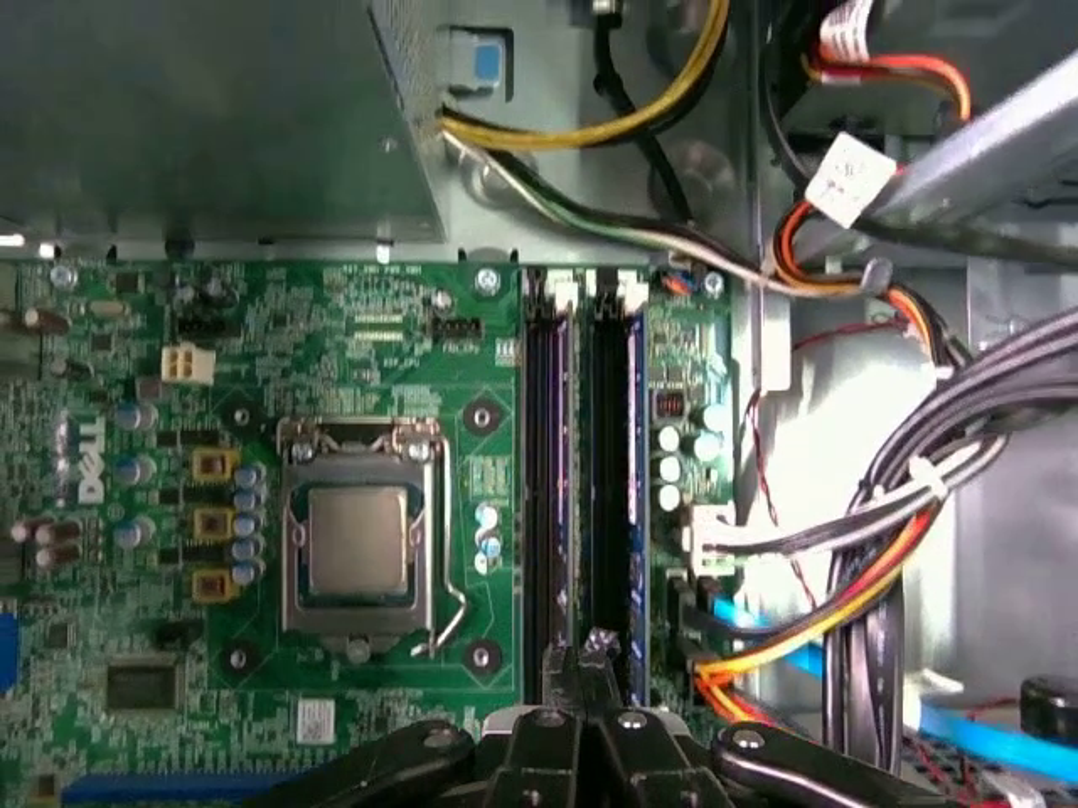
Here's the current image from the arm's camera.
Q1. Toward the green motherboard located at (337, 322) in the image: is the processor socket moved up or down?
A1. Up

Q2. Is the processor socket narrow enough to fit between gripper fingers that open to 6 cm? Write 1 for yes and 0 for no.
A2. 1

